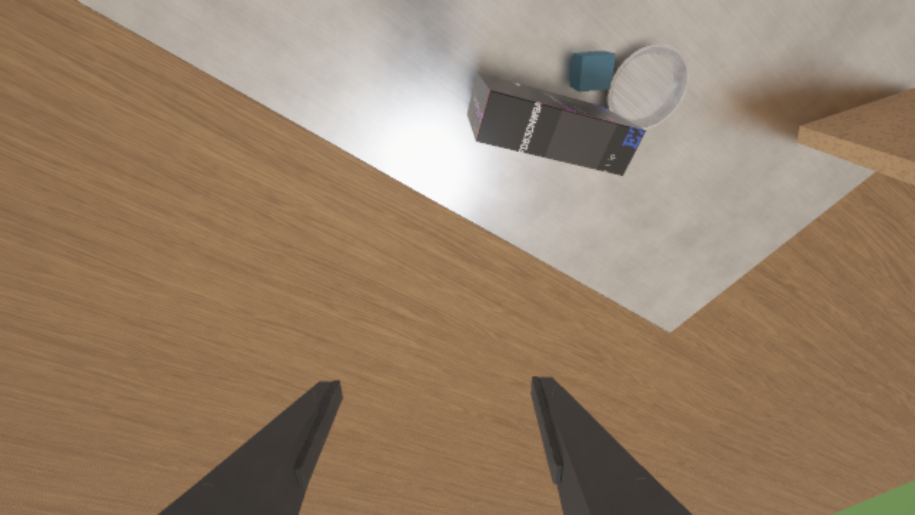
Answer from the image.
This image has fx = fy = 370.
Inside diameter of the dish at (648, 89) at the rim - 5.9 cm
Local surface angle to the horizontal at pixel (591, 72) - 0 degrees
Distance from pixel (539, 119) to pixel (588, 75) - 7.4 cm
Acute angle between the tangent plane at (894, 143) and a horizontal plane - 90 degrees
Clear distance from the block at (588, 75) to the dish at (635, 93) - 0.4 cm
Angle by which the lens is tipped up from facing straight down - 34 degrees
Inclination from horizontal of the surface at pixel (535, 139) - 0 degrees
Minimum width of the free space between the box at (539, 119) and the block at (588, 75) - 0.7 cm
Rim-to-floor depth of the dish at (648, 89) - 0.9 cm
